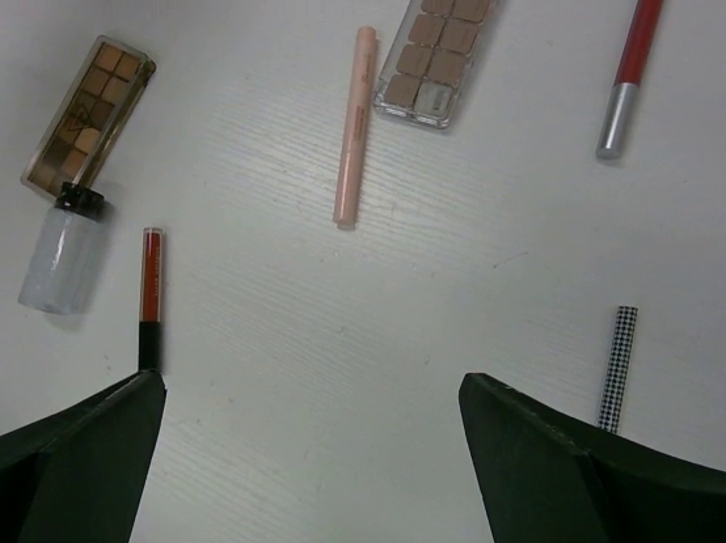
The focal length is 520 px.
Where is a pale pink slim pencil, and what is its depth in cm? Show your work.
Position in the image: (355, 136)
Opposite edges: (343, 228), (369, 27)
Size in pixels = sqrt((369 - 343)**2 + (228 - 27)**2) = 203 px
Actual size ~ 13.3 cm
Distance from the camera = focal length * actual size / size in pixels = 520 * 13.3 / 203 = 34.1 cm
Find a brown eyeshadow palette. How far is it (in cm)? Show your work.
Position in the image: (117, 71)
Opposite edges: (48, 196), (129, 47)
Size in pixels = sqrt((129 - 48)**2 + (196 - 47)**2) = 170 px
Actual size ~ 12.7 cm
Distance from the camera = focal length * actual size / size in pixels = 520 * 12.7 / 170 = 38.8 cm
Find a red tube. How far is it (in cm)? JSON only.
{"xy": [637, 47], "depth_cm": 28.4}
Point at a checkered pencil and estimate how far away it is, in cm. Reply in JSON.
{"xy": [625, 315], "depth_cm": 27.5}
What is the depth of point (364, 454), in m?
0.306
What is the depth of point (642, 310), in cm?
27.6
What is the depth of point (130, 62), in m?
0.382
